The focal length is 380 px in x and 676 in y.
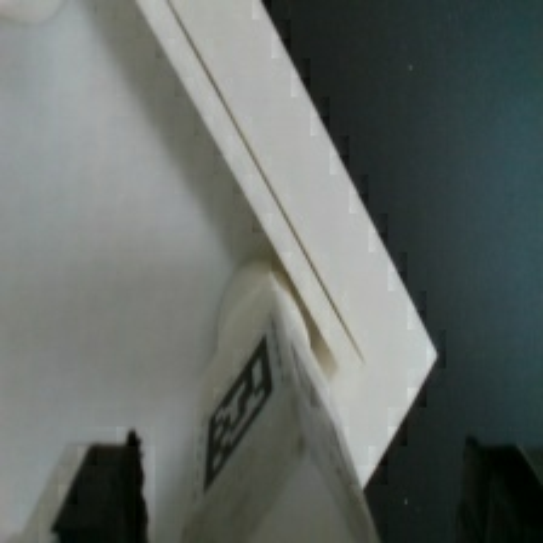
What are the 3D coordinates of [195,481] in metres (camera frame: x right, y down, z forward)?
(-0.019, 0.028, 0.089)

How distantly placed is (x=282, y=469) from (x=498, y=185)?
0.492ft

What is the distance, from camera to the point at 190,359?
155 mm

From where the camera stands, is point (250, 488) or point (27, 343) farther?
point (27, 343)

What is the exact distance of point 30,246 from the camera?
0.14 metres

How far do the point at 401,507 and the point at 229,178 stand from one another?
118 mm

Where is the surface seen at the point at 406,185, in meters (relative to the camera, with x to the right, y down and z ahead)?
(0.056, -0.020, 0.164)

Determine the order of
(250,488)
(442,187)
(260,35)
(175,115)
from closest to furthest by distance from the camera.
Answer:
(250,488) → (260,35) → (175,115) → (442,187)

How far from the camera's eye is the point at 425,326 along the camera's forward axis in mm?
173

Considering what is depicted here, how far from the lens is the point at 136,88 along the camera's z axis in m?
0.14

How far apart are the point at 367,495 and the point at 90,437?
4.75 inches

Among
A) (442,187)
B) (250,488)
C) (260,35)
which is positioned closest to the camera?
(250,488)

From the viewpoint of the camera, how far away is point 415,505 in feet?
0.60

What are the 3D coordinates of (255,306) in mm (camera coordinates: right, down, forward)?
(-6, 7, 120)

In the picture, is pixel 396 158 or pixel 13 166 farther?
pixel 396 158

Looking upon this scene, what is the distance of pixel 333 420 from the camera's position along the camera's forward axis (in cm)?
10.2

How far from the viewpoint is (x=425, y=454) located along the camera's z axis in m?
0.18

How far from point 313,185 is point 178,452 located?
85 mm

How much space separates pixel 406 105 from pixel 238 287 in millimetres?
83

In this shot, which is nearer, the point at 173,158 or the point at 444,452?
the point at 173,158

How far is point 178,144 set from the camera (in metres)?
0.15

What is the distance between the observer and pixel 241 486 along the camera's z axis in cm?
7.2

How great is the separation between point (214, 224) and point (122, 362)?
0.157 feet
